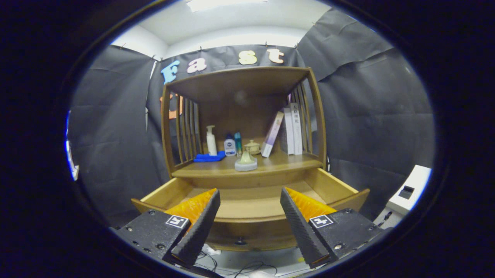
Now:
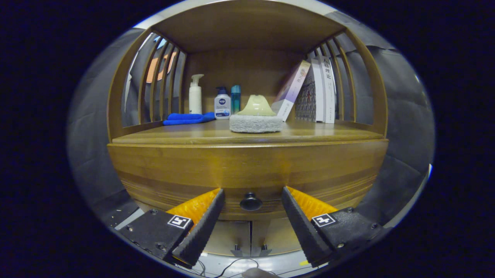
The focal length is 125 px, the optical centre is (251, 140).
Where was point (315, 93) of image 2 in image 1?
[287, 135]
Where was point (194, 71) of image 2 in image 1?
[206, 118]
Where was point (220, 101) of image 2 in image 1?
[228, 144]
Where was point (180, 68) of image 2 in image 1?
[196, 116]
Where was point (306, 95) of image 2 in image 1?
[283, 136]
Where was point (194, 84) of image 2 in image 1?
[209, 133]
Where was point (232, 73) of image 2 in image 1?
[233, 122]
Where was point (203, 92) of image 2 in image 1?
[216, 138]
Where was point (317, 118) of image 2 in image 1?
[289, 153]
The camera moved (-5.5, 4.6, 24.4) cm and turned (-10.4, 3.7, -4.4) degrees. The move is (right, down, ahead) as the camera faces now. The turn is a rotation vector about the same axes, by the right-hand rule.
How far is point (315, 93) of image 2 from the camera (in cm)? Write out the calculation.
In image 1: (287, 135)
Lens distortion: too large to triangulate
Depth ≈ 30.1 cm
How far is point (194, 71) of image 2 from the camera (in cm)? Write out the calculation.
In image 1: (206, 118)
Lens distortion: too large to triangulate
Depth ≈ 39.8 cm
